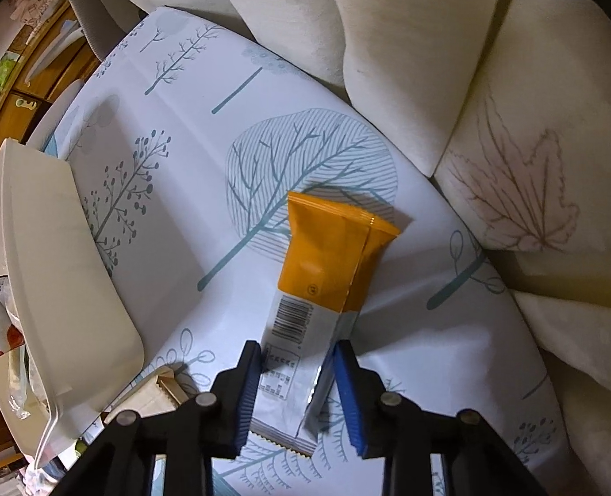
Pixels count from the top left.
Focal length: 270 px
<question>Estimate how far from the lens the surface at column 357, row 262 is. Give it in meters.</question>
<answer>0.110 meters.</answer>
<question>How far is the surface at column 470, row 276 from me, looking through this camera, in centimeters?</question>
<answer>11.5 centimeters.</answer>
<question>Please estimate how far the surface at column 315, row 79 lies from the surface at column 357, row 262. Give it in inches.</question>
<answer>4.4 inches.</answer>
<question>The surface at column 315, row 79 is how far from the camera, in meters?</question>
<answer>0.141 meters.</answer>
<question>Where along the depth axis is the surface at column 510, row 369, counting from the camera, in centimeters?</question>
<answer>10.6 centimeters.</answer>
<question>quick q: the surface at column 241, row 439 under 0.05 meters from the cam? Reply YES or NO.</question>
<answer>NO.</answer>
